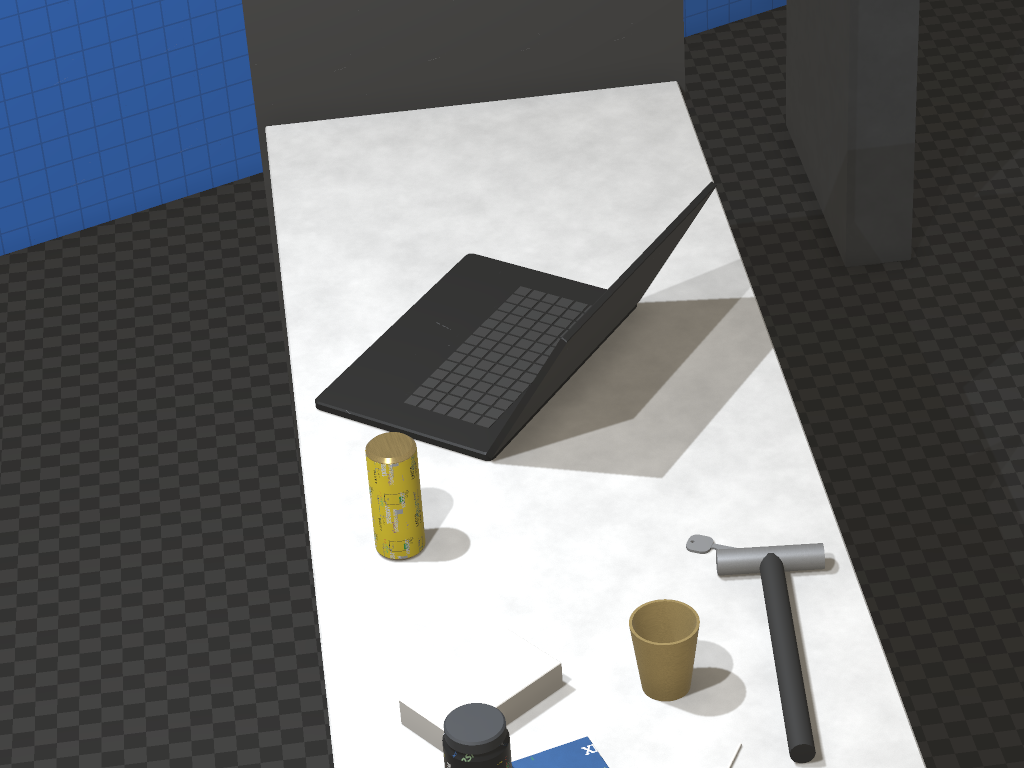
Edge to edge, the can spans 0.05 m.
The estimated length of the can is 0.14 m.
The 3D distance between the jar seen at x=476, y=738 and the laptop seen at x=490, y=348 comes to 0.82 m.
